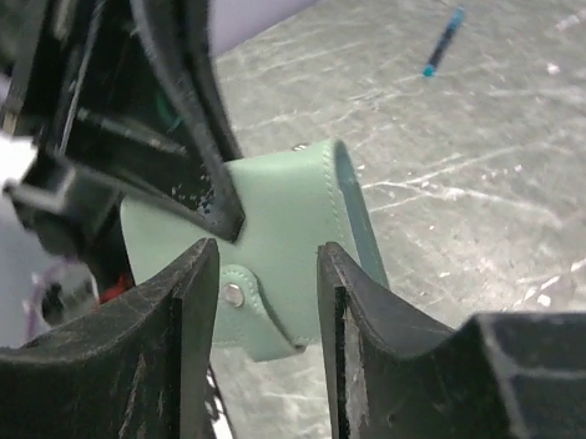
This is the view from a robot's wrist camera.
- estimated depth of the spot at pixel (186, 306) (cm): 11
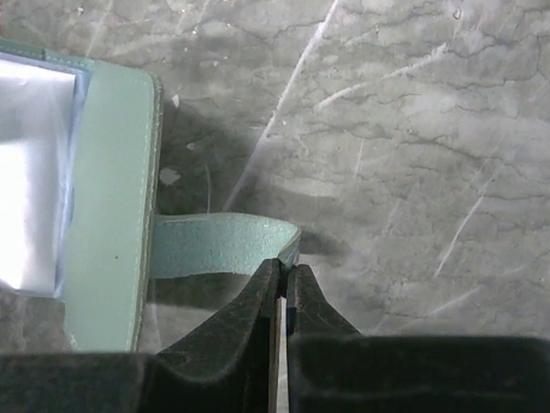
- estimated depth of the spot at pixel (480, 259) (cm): 15
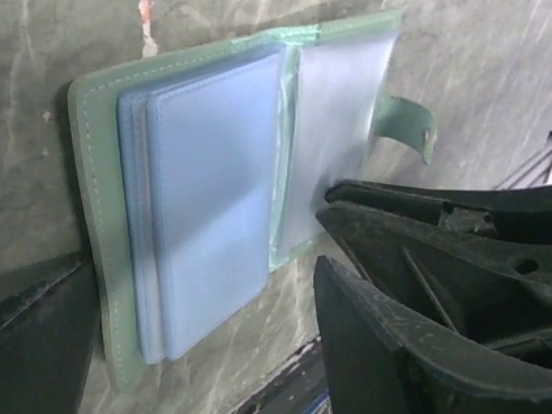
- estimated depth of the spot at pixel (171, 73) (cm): 14
